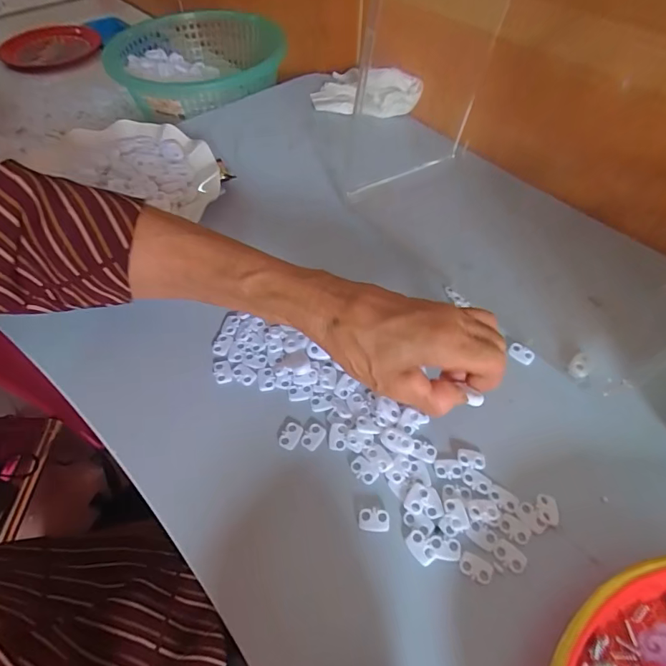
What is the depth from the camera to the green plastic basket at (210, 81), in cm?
59.3
